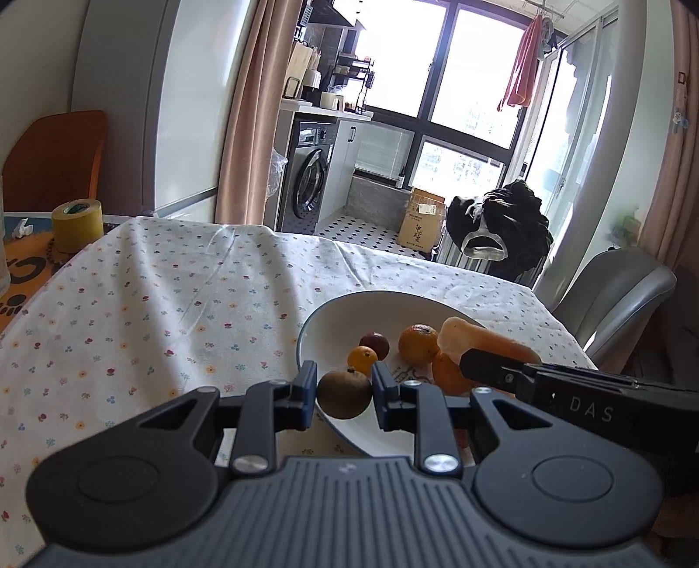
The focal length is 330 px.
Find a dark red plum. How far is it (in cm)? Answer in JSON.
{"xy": [374, 344], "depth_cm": 27.5}
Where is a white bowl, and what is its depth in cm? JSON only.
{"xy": [332, 306], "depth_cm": 28.8}
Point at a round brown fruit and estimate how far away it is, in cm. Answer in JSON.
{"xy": [344, 397], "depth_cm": 12.5}
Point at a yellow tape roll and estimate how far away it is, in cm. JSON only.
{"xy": [78, 218], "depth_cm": 30.4}
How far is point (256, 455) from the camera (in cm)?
6.2
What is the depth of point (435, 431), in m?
0.07
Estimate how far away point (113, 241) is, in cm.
34.2
